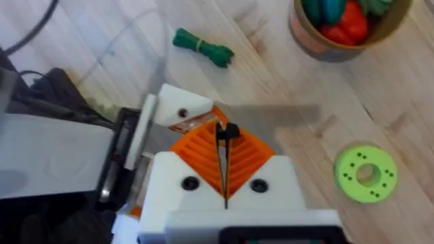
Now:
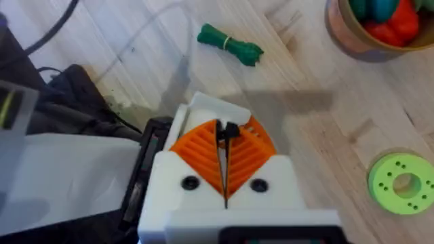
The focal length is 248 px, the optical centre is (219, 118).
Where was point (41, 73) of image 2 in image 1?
[23, 76]
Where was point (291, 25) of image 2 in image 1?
[259, 29]
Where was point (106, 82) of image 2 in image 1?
[86, 85]
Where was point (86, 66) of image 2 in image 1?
[67, 70]
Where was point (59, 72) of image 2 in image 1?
[41, 75]
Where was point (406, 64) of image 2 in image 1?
[363, 63]
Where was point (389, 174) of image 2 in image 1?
[352, 165]
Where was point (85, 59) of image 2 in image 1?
[67, 63]
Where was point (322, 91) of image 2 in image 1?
[289, 89]
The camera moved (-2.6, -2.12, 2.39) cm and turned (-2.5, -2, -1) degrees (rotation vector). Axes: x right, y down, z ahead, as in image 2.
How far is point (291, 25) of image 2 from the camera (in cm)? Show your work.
Same point in image 1: (259, 29)
Lens distortion: small
Corrected for the turn = (259, 29) rotated by (2.5, 2, 1) degrees = (270, 17)
Parallax in x = 270 - 291 = -21 px
Pixels from centre = 270 - 219 = 51 px
Depth = (focal length · move right - pixels from centre · move ahead) / parallax = (248 · (-2.6) - 51 · 2.39) / (-21) = (-644.8 - 121.89) / (-21) = -766.69 / (-21) = 36.5 cm
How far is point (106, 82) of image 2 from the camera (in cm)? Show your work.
Same point in image 1: (86, 85)
Lens distortion: small
Corrected for the turn = (86, 85) rotated by (2.5, 2, 1) degrees = (97, 72)
Parallax in y = 72 - 82 = -10 px
Pixels from centre = 72 - 118 = -46 px
Depth = (focal length · move down - pixels from centre · move ahead) / parallax = (248 · (-2.12) - (-46) · 2.39) / (-10) = (-525.76 - (-109.94)) / (-10) = -415.82 / (-10) = 41.6 cm
